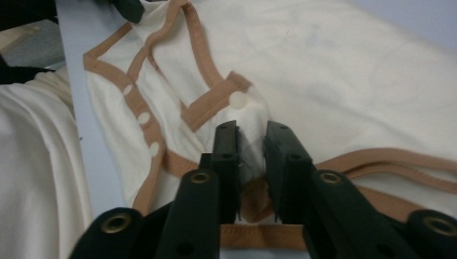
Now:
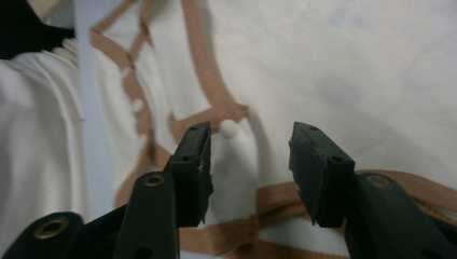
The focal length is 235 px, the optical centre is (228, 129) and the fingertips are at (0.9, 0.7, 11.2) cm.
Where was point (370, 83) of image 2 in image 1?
[347, 86]
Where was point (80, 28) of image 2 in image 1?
[71, 55]
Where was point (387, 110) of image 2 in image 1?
[365, 105]
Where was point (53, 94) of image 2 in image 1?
[33, 124]
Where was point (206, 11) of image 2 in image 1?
[204, 37]
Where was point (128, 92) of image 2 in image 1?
[132, 107]
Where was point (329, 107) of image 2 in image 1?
[320, 105]
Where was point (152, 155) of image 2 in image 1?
[165, 162]
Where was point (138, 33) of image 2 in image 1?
[137, 57]
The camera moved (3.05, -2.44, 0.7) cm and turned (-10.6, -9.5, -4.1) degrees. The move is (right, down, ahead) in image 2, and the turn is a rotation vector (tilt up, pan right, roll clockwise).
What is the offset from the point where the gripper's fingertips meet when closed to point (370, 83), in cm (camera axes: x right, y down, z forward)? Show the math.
In image 1: (347, 86)
Lens distortion: small
Corrected for the turn = (347, 86) rotated by (10.6, 9.5, 4.1) degrees = (415, 43)
Shift in x = 415 - 370 = 45 px
Pixels from centre = 415 - 228 = 187 px
Depth = (focal length * move right - pixels from centre * move ahead) / shift = (235 * 3.05 - 187 * 0.7) / 45 = (716.75 - 130.9) / 45 = 585.85 / 45 = 13.0 cm
Right of the camera = (x - centre x) * depth / focal length = (370 - 228) * 13.0 / 235 = 7.9 cm
Down from the camera = (y - centre y) * depth / focal length = (83 - 129) * 13.0 / 235 = -2.5 cm
From the fingertips = (right, down, depth) - fingertips = (7.9, -2.5, 13.0) - (0.9, 0.7, 11.2) = (7.0, -3.2, 1.8) cm
Is that point where the fingertips would close? no
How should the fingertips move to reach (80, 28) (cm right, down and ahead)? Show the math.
In image 1: (71, 55)
Lens distortion: small
Corrected for the turn = (71, 55) rotated by (10.6, 9.5, 4.1) degrees = (119, 3)
Shift in x = 119 - 80 = 39 px
Pixels from centre = 119 - 228 = -109 px
Depth = (focal length * move right - pixels from centre * move ahead) / shift = (235 * 3.05 - (-109) * 0.7) / 39 = (716.75 - (-76.3)) / 39 = 793.05 / 39 = 20.3 cm
Right of the camera = (x - centre x) * depth / focal length = (80 - 228) * 20.3 / 235 = -12.8 cm
Down from the camera = (y - centre y) * depth / focal length = (28 - 129) * 20.3 / 235 = -8.7 cm
From the fingertips = (right, down, depth) - fingertips = (-12.8, -8.7, 20.3) - (0.9, 0.7, 11.2) = (-13.7, -9.4, 9.1) cm
Is that point where the fingertips would close? no
